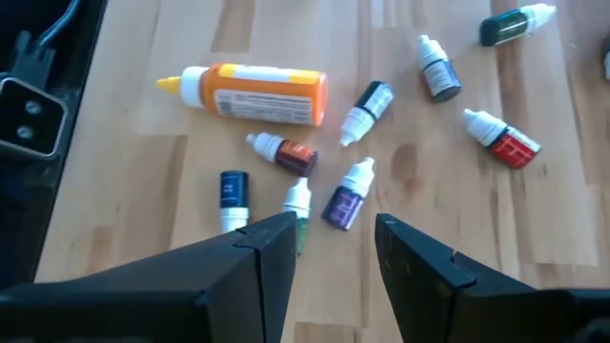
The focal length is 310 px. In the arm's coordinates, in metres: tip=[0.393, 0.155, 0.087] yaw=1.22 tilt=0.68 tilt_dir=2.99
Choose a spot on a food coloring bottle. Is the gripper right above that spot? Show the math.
Food coloring bottle: pixel (346, 201)
Spot straight below the gripper: (349, 246)
Gap right in the picture ≈ 0.000 m
Gap up in the picture ≈ 0.024 m
Picture right, in the arm's axes = (cos(yaw), sin(yaw)) = (cos(1.22), sin(1.22)) = (0.344, 0.939)
Picture up, in the arm's axes = (-sin(yaw), cos(yaw)) = (-0.939, 0.344)
Move = gap right · picture right + gap up · picture up = 0.000 · (0.344, 0.939) + 0.024 · (-0.939, 0.344) = (-0.023, 0.008) m
New position = tip + move = (0.393, 0.155) + (-0.023, 0.008) = (0.370, 0.163) m
Length of the move = √((-0.023)² + 0.008²) = 0.024 m
Lined up (within 0.02 m)? 0.024 ≥ 0.02, so no
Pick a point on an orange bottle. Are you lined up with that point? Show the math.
Orange bottle: pixel (263, 93)
Spot straight below the gripper: (349, 246)
Gap right in the picture ≈ -0.049 m
Gap up in the picture ≈ 0.091 m
Picture right, in the arm's axes = (cos(yaw), sin(yaw)) = (cos(1.22), sin(1.22)) = (0.344, 0.939)
Picture up, in the arm's axes = (-sin(yaw), cos(yaw)) = (-0.939, 0.344)
Move = gap right · picture right + gap up · picture up = -0.049 · (0.344, 0.939) + 0.091 · (-0.939, 0.344) = (-0.102, -0.015) m
New position = tip + move = (0.393, 0.155) + (-0.102, -0.015) = (0.291, 0.140) m
Length of the move = √((-0.102)² + (-0.015)²) = 0.103 m
Lined up (within 0.02 m)? 0.103 ≥ 0.02, so no
